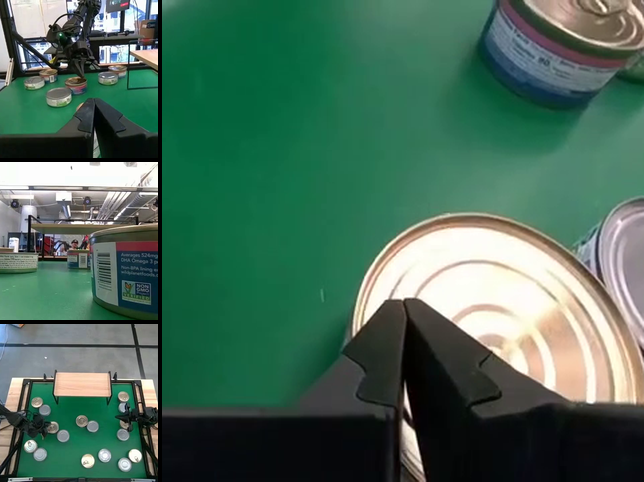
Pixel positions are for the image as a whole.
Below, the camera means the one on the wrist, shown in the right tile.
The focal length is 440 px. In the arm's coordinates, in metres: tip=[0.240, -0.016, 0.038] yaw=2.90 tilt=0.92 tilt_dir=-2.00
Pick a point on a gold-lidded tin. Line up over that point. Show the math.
Gold-lidded tin: pixel (512, 315)
Where the gripper would land: (366, 370)
Gap right in the image ≈ 0.038 m
Gap up in the image ≈ 0.010 m
Image right, in the arm's axes = (cos(yaw), sin(yaw)) = (cos(2.90), sin(2.90)) = (-0.971, 0.239)
Image up, in the arm's axes = (-sin(yaw), cos(yaw)) = (-0.239, -0.971)
Move = gap right × image right + gap up × image up = 0.038 × (-0.971, 0.239) + 0.010 × (-0.239, -0.971) = (-0.039, -0.001) m
Target = tip + move = (0.240, -0.016) + (-0.039, -0.001) = (0.201, -0.017) m
Distance to move = √((-0.039)² + (-0.001)²) = 0.039 m
Already lined up (within 0.02 m)? 0.039 ≥ 0.02, so no
